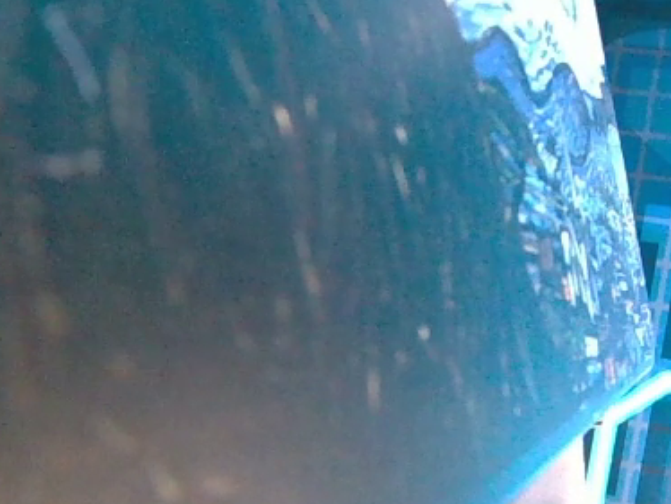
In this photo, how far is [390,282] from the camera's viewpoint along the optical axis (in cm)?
6.2

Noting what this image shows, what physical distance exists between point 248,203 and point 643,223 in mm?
644

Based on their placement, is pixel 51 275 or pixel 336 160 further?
pixel 336 160

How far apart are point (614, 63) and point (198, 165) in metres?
0.672

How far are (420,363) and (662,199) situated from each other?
0.631 m

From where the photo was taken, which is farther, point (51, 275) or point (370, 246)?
point (370, 246)

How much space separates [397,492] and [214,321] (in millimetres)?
24

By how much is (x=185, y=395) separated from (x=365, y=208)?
25 millimetres

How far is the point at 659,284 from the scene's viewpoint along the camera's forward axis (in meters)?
0.621

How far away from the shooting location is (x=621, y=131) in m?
0.636

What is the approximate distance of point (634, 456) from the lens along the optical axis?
24.34 inches

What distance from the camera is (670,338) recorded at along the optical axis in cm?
61.5

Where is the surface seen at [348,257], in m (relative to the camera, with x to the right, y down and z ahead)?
(0.001, 0.000, 0.058)

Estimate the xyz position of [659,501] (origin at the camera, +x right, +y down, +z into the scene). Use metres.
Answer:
(0.287, 0.221, 0.610)

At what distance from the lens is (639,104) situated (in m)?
0.633

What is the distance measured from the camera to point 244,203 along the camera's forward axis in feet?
0.162

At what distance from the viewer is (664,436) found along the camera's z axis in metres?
0.612

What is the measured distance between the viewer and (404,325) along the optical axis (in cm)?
6.2

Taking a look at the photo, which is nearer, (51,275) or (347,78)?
(51,275)

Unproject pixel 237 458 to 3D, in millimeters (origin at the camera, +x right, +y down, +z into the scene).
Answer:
(-6, 14, 46)
